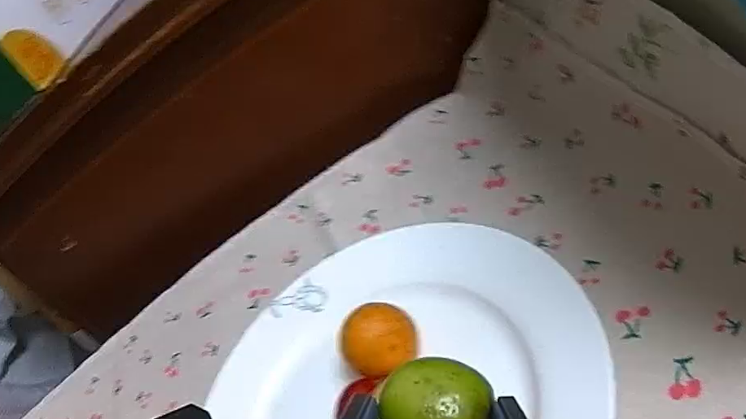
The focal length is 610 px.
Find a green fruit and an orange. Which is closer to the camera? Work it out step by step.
Green fruit: at (436, 401), depth: about 14.0 cm
Orange: at (378, 335), depth: about 25.1 cm
Depths: 14.0 < 25.1
Answer: green fruit
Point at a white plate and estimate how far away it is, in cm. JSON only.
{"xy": [490, 302], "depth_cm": 26.5}
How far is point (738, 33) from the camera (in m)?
0.17
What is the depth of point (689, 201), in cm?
24.3
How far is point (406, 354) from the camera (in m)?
0.26
